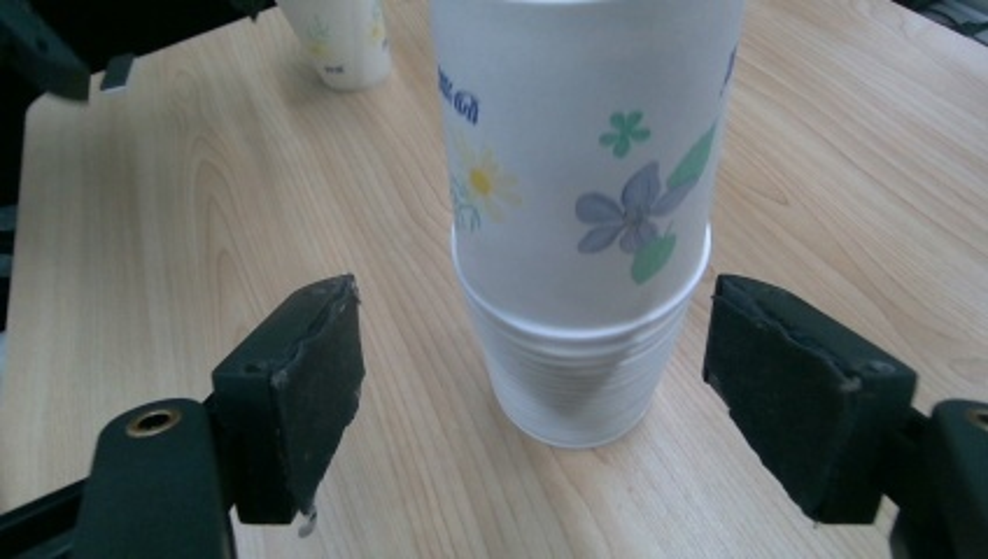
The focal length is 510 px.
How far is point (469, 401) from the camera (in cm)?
22.9
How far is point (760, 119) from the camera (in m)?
0.302
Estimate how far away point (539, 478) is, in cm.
20.7
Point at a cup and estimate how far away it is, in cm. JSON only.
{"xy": [586, 82], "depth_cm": 7.8}
